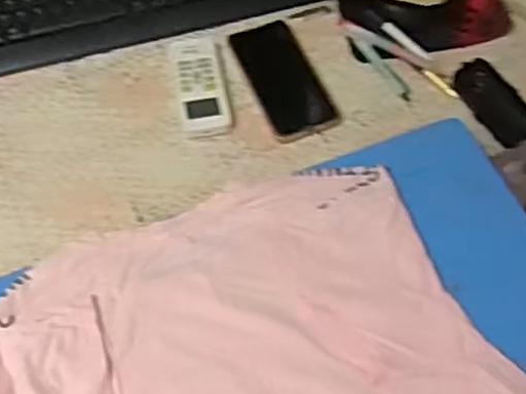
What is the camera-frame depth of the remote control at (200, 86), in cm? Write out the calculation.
Edge pixels: (191, 37), (210, 135)
True size across the view: about 11.0 cm
Size in pixels = sqrt((210 - 191)^2 + (135 - 37)^2) = 100 px
Focal length: about 690 px
Distance = focal length * true size / size in pixels = 690 * 11.0 / 100 = 75.9 cm
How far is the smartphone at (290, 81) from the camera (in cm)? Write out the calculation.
Edge pixels: (257, 26), (312, 134)
True size across the view: about 13.4 cm
Size in pixels = sqrt((312 - 257)^2 + (134 - 26)^2) = 121 px
Distance = focal length * true size / size in pixels = 690 * 13.4 / 121 = 76.4 cm
